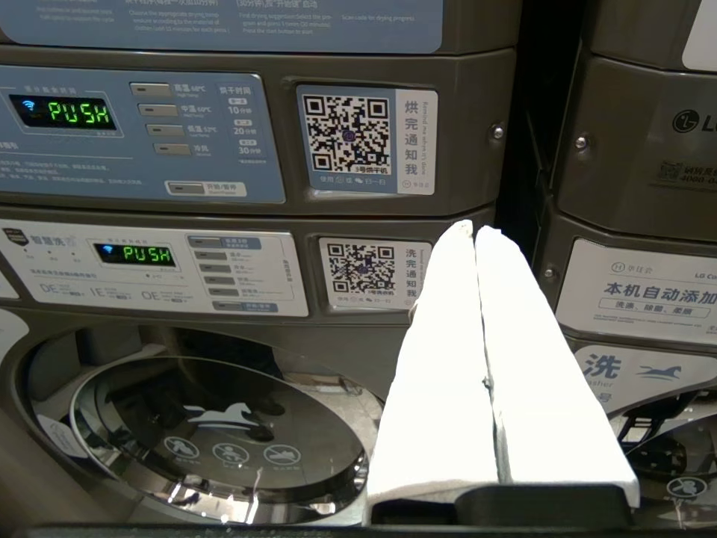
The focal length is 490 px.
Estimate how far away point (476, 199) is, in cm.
41.2
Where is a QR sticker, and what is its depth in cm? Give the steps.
Position in the image: (347, 120)
Edges: (308, 134), (390, 134)
Span in pixels = 390 − 308 = 82 px
Real span ≈ 6.1 cm
Distance = focal length × real span ÷ span in pixels = 490 × 6.1 ÷ 82 = 36.5 cm
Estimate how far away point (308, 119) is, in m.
0.35
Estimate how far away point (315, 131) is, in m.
0.36
